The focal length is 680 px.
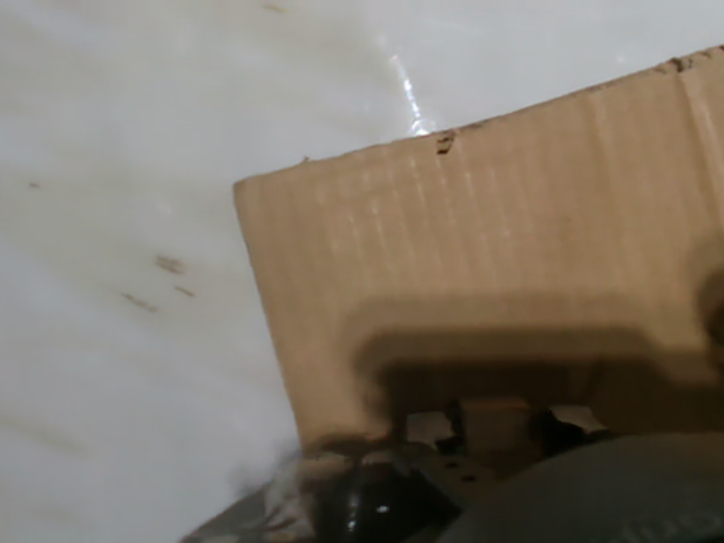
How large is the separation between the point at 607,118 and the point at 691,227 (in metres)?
0.044

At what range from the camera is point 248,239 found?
0.736 feet

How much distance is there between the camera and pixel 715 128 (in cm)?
21.9

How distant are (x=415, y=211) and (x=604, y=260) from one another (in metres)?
0.063

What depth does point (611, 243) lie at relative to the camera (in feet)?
0.724

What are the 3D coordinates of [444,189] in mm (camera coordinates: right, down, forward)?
(27, -27, 222)

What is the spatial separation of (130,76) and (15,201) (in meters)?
0.058

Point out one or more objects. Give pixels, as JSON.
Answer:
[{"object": "little tan square", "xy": [496, 426]}]

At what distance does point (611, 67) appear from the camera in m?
0.223

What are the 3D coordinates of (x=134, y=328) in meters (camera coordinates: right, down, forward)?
(-0.077, 0.019, 0.235)

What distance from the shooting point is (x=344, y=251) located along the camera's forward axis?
0.732 feet

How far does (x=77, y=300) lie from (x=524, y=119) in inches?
6.38

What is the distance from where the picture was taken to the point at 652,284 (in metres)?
0.220

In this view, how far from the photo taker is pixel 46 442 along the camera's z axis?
0.238 meters

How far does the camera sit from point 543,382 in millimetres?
221
